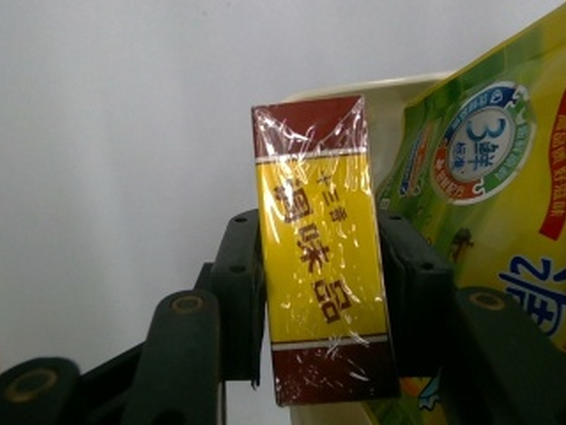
<question>How far does the green-and-yellow printed pouch seen at [543, 213] lie from the point of view of this shot in cm? Return JSON.</question>
<answer>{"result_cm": 10.0}</answer>
<question>From where this photo was taken, how far away is point [156, 277] in cm? Return JSON.</question>
<answer>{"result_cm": 21.6}</answer>
<question>How much more depth does point [278, 69] have than point [236, 374] in cm? Return JSON.</question>
<answer>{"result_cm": 13.7}</answer>
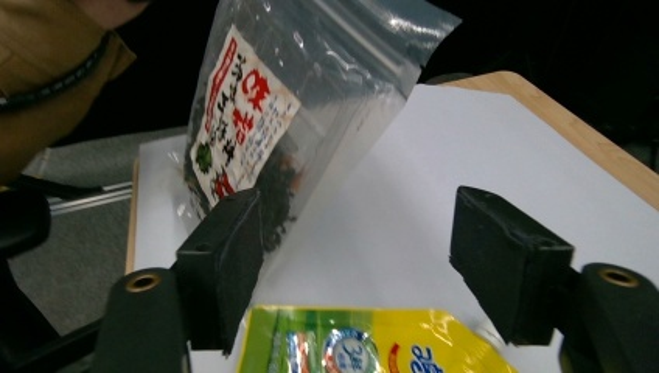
<question>How far does point [370, 226] lie from the point of view of this shot in cm? Return JSON.</question>
<answer>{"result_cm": 33.7}</answer>
<question>From where this photo was taken, how far away is the pouch seen at [373, 344] in cm? Return JSON.</question>
<answer>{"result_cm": 25.1}</answer>
<question>How much more depth does point [78, 20] have than point [495, 277] in cm? Return JSON.</question>
<answer>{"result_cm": 20.4}</answer>
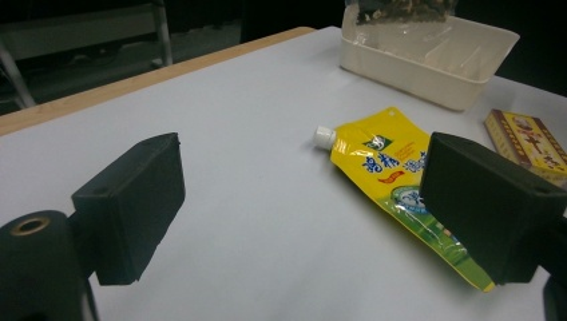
<question>How far does the small yellow-and-red box seen at [528, 145] lie from the point of view of this shot in cm? Return JSON.</question>
<answer>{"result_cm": 32.7}</answer>
<question>From where this photo was taken, how far away is the yellow spout pouch seen at [401, 181] in cm? Return JSON.</question>
<answer>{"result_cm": 27.6}</answer>
<question>How much more depth does point [151, 55] have than point [123, 94] in cm? Return JSON.</question>
<answer>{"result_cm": 163.4}</answer>
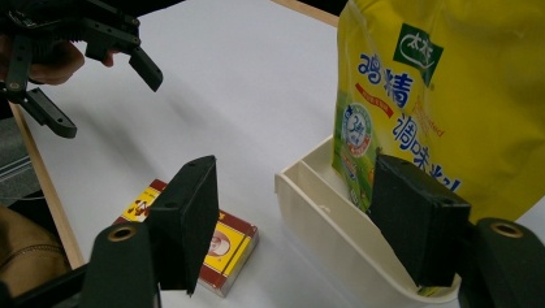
<question>How far does the yellow bag seen at [432, 89] lie from the point of view of this shot in cm? Return JSON.</question>
<answer>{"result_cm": 13.0}</answer>
<question>From where this photo was taken, how far away is the box seen at [221, 250] in cm? Return JSON.</question>
<answer>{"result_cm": 23.3}</answer>
<question>How much more depth does point [275, 35] have than point [301, 198] in cm? Return JSON.</question>
<answer>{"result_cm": 32.7}</answer>
